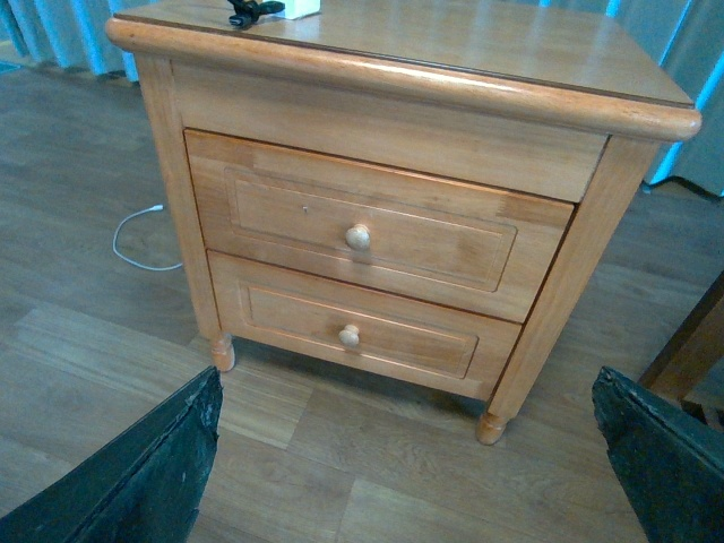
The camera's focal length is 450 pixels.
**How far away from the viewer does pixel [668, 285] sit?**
100.9 cm.

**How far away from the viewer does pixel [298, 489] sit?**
58.7 cm.

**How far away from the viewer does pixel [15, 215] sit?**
101.1 cm.

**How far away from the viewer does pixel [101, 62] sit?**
166.7 cm.

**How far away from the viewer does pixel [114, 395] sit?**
67.5 cm.

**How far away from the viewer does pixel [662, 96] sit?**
32.4 cm.

